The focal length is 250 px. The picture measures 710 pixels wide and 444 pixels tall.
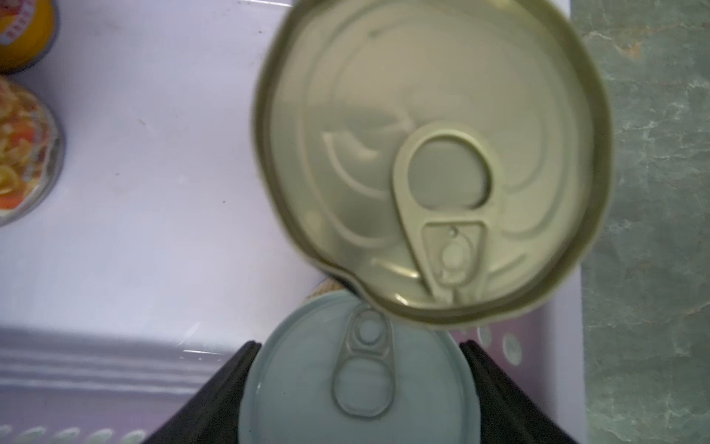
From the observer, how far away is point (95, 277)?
0.442ft

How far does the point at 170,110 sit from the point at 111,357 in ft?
0.427

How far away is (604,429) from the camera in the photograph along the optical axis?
0.492ft

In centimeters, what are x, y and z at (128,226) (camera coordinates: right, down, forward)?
(-12.7, 0.6, 13.9)

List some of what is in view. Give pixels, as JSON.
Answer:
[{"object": "pale-topped can", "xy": [357, 383]}]

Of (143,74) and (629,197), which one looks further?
(629,197)

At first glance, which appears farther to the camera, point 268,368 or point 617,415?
point 617,415

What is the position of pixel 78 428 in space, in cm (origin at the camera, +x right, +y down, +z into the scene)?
(-14.2, 10.1, 12.7)

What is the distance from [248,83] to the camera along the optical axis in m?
0.152

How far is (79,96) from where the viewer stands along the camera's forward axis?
143 mm

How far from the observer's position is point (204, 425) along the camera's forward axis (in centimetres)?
6.2

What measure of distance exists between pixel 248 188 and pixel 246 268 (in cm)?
4.3

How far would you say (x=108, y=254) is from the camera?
0.136 m

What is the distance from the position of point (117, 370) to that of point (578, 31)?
1.162 feet

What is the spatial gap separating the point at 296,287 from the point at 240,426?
7.4cm

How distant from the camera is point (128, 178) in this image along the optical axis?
0.463ft

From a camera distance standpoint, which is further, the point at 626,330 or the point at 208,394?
the point at 626,330

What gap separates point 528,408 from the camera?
6.4cm
